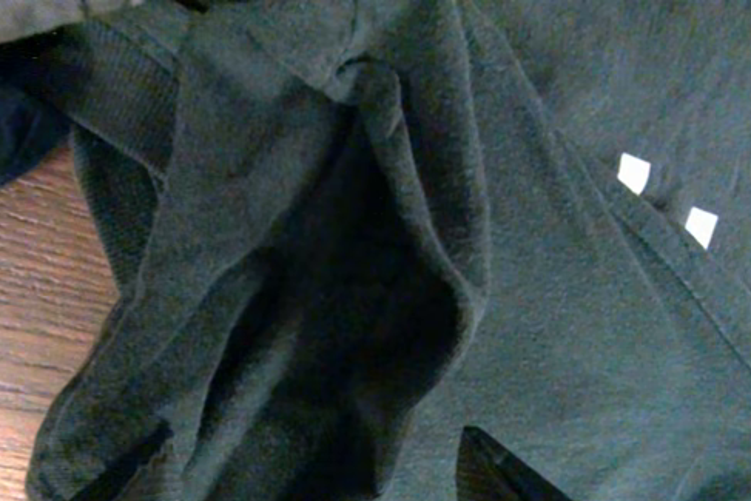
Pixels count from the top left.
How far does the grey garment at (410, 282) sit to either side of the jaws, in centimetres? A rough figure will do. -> 2 centimetres right
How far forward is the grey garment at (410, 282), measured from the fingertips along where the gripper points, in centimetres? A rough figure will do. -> 4 centimetres
